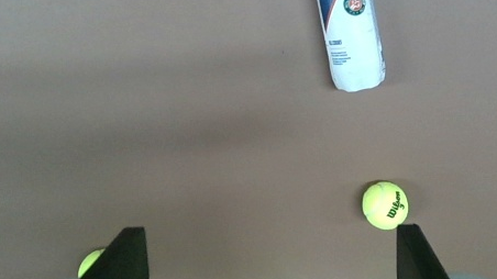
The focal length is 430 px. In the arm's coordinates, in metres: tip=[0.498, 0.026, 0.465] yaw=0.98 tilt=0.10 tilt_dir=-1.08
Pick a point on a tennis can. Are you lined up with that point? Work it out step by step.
Tennis can: pixel (346, 9)
Going straight down, the gripper lands at: (304, 53)
Offset right in the image ≈ 0.056 m
Offset up in the image ≈ 0.067 m
Image right, in the arm's axes = (cos(yaw), sin(yaw)) = (cos(0.98), sin(0.98)) = (0.557, 0.830)
Image up, in the arm's axes = (-sin(yaw), cos(yaw)) = (-0.830, 0.557)
Move = offset right × image right + offset up × image up = 0.056 × (0.557, 0.830) + 0.067 × (-0.830, 0.557) = (-0.024, 0.084) m
Target = tip + move = (0.498, 0.026) + (-0.024, 0.084) = (0.474, 0.110) m
Distance to move = √((-0.024)² + 0.084²) = 0.087 m
Lined up (within 0.02 m)? 0.087 ≥ 0.02, so no
